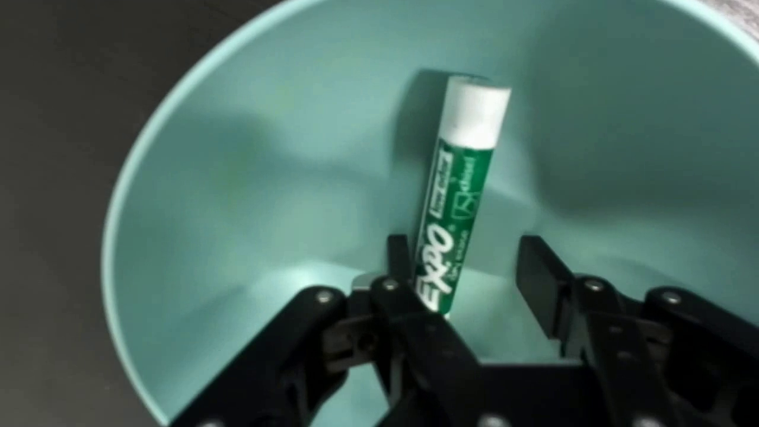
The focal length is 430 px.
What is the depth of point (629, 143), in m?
0.126
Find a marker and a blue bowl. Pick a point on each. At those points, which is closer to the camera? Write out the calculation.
Marker: at (459, 184), depth ≈ 13.9 cm
Blue bowl: at (195, 196), depth ≈ 10.9 cm
Compare the depths: 10.9 < 13.9
Closer: blue bowl
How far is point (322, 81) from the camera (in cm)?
11.0
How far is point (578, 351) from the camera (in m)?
0.103
